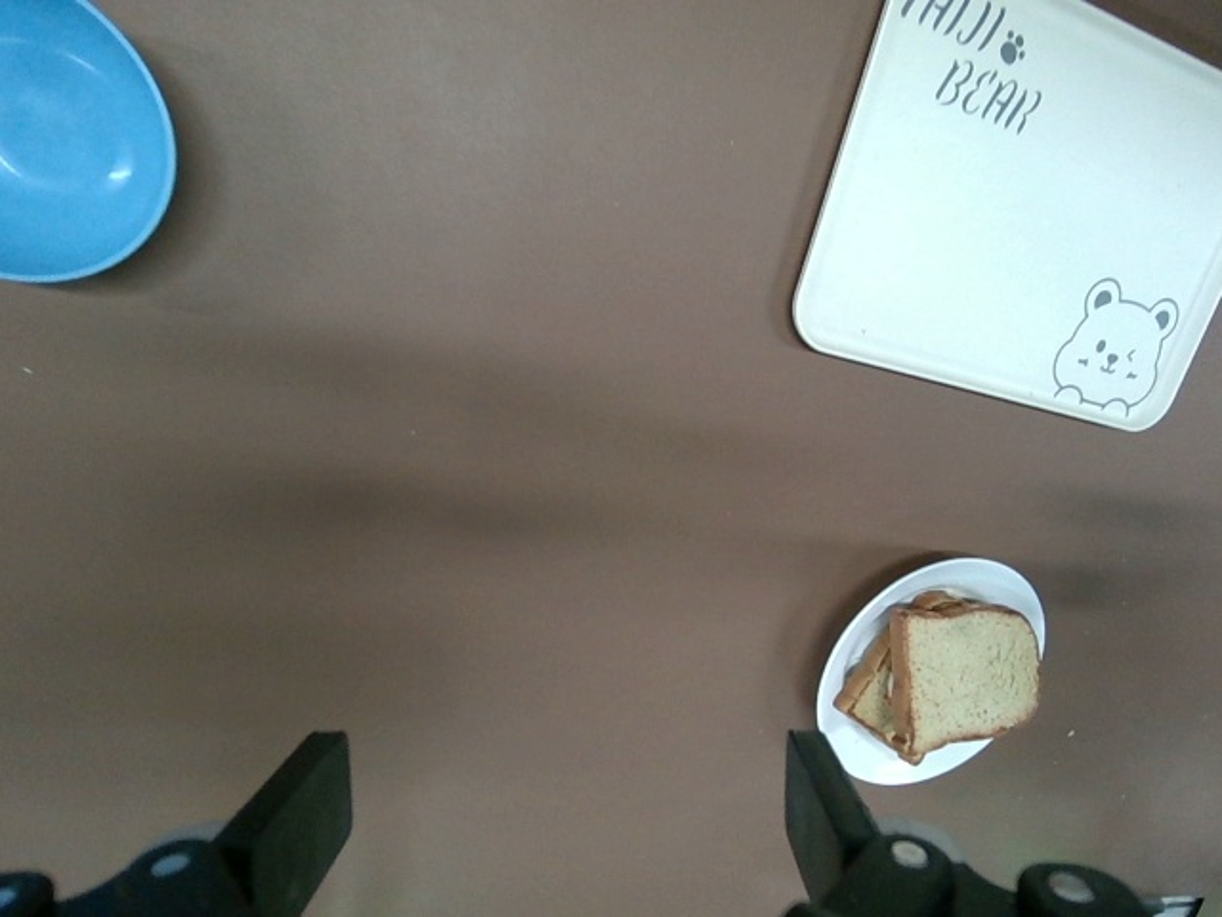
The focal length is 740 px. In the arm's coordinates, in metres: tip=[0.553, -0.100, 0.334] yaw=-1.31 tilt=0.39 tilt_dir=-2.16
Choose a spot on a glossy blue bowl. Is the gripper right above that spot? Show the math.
Glossy blue bowl: pixel (86, 132)
Going straight down, the gripper lands at: (460, 379)
Gap right in the picture ≈ -0.171 m
Gap up in the picture ≈ 0.145 m
Picture right, in the arm's axes = (cos(yaw), sin(yaw)) = (cos(-1.31), sin(-1.31)) = (0.258, -0.966)
Picture up, in the arm's axes = (-sin(yaw), cos(yaw)) = (0.966, 0.258)
Move = gap right × picture right + gap up × picture up = -0.171 × (0.258, -0.966) + 0.145 × (0.966, 0.258) = (0.096, 0.203) m
New position = tip + move = (0.553, -0.100) + (0.096, 0.203) = (0.649, 0.103) m
Distance to move = √(0.096² + 0.203²) = 0.225 m
Lined up (within 0.02 m)? 0.225 ≥ 0.02, so no
